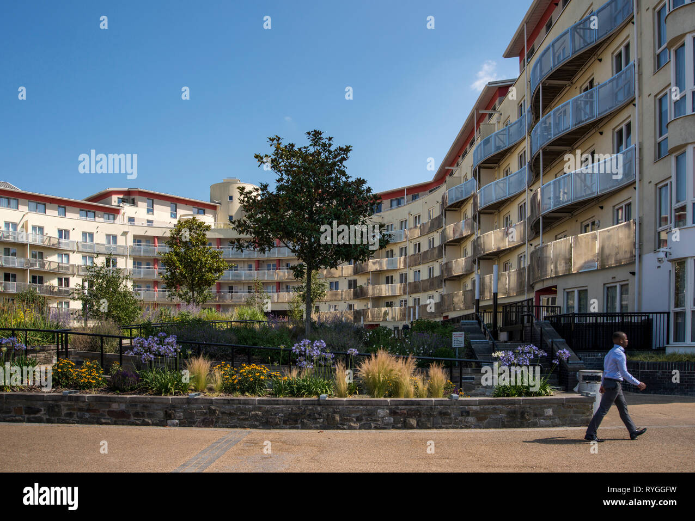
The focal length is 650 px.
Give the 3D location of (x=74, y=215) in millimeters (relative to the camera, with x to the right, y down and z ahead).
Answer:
(-28074, -4592, 67407)

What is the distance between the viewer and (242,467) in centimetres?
801

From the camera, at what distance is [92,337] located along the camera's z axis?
18.8 metres

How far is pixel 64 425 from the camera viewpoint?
11188 mm

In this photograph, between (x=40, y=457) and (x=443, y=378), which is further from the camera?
(x=443, y=378)

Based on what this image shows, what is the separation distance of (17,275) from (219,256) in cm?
2864

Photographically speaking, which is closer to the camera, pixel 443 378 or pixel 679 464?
pixel 679 464

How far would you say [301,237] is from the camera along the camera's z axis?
20.8 metres

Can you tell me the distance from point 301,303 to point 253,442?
50409mm

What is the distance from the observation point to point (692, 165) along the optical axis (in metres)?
16.9

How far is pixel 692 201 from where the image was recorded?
16.8 metres

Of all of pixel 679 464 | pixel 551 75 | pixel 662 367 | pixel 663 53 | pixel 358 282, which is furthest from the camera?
pixel 358 282

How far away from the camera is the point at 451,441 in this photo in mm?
9815

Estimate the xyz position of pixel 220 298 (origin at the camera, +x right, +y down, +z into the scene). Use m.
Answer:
(-13.93, 4.12, 71.80)

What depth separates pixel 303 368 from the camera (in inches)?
508

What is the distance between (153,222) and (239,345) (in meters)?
66.3

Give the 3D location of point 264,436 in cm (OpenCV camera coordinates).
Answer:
(-130, 277, 1029)

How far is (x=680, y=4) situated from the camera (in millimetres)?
17720

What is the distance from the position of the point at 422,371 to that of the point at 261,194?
9.08 meters

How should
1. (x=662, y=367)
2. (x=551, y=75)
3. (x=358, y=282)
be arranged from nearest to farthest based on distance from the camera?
(x=662, y=367) → (x=551, y=75) → (x=358, y=282)

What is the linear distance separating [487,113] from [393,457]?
35126 millimetres
